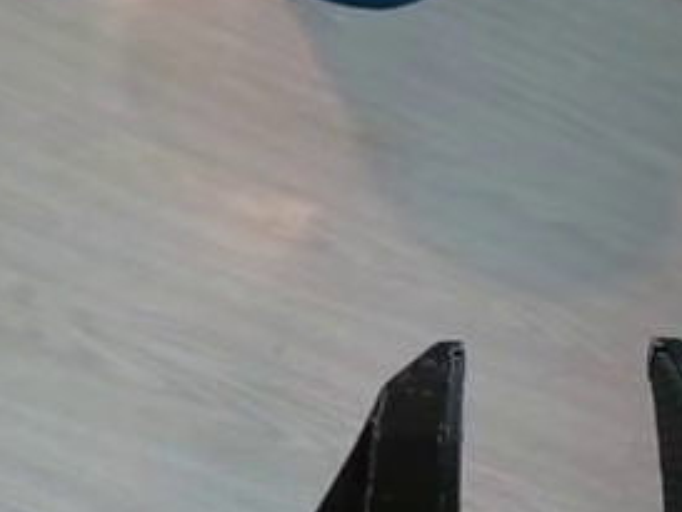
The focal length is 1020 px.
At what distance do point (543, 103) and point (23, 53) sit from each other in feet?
1.704

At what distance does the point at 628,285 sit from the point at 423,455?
0.898m

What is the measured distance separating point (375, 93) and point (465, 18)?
171mm

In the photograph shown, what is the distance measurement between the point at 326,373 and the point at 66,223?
25.8 cm

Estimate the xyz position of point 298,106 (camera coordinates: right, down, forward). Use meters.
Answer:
(-0.040, -0.147, 1.011)

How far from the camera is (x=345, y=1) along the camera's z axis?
1107 millimetres

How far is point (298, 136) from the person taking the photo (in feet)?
3.238

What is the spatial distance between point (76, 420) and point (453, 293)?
1.095ft

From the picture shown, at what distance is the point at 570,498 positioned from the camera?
2.676 ft

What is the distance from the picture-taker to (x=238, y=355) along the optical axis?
0.847 m

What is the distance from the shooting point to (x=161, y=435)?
797 mm

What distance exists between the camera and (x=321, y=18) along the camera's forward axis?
3.572 feet

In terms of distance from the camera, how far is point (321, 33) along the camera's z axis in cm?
107.6

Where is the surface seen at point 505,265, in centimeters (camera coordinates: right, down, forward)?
(15.4, 1.0, 93.6)

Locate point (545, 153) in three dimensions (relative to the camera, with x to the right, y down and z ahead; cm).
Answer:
(21.0, -10.5, 102.7)

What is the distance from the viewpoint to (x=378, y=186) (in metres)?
0.968

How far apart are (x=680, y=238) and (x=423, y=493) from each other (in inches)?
38.15

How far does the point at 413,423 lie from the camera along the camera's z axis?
0.089 meters
